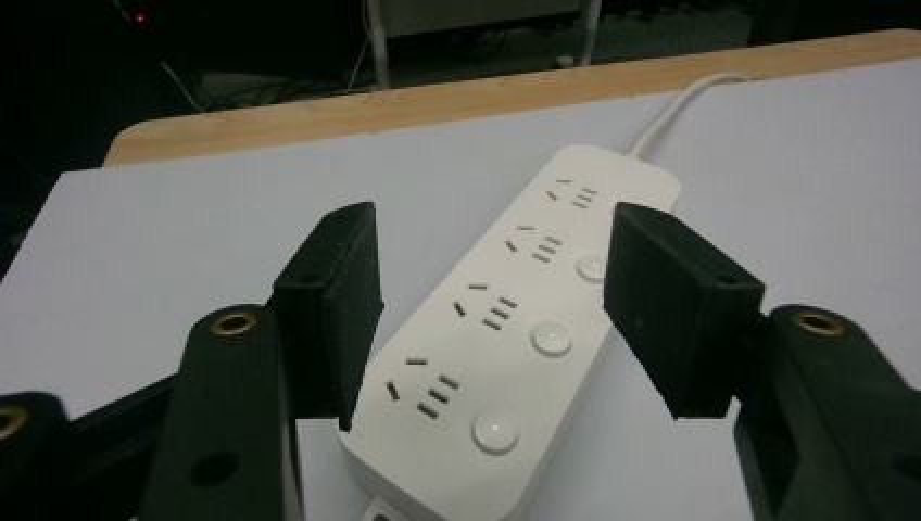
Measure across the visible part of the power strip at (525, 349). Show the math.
Physical span ≈ 6.8 cm
Endpoints: (426, 300), (585, 379)
Span in the image = √((585 − 426)² + (379 − 300)²) = 178 px
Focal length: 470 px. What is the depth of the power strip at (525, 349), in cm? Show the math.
Distance from the camera = focal length × physical span ÷ span in the image = 470 × 6.8 ÷ 178 = 18.0 cm
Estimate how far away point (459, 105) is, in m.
0.396
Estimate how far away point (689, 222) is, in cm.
27.1
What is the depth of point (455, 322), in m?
0.185
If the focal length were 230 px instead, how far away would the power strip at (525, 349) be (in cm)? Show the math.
Distance from the camera = focal length × physical span ÷ span in the image = 230 × 6.8 ÷ 178 = 8.8 cm
